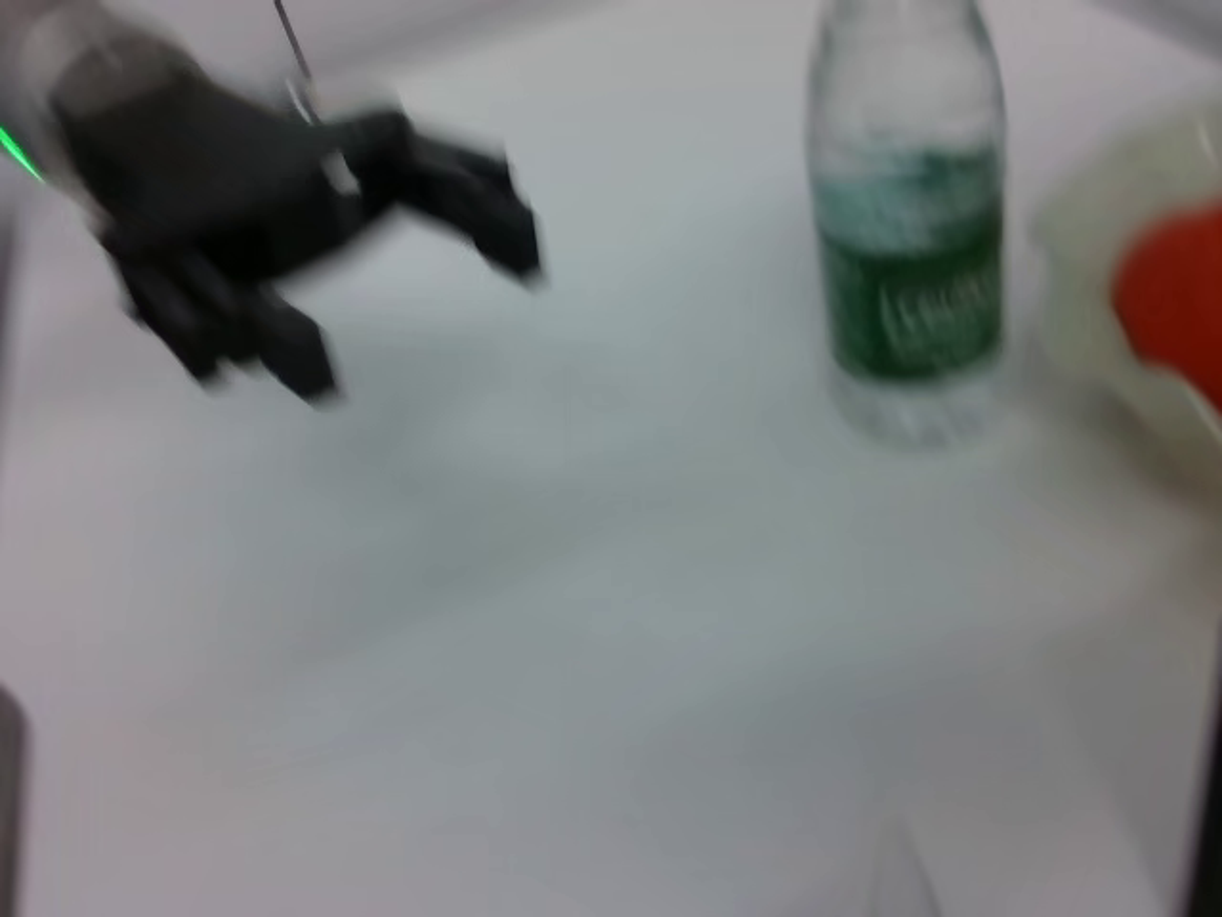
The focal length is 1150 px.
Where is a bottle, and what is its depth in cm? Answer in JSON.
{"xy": [905, 128], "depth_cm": 33.5}
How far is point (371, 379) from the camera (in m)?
0.539
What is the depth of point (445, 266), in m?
0.605
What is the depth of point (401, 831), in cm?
34.5
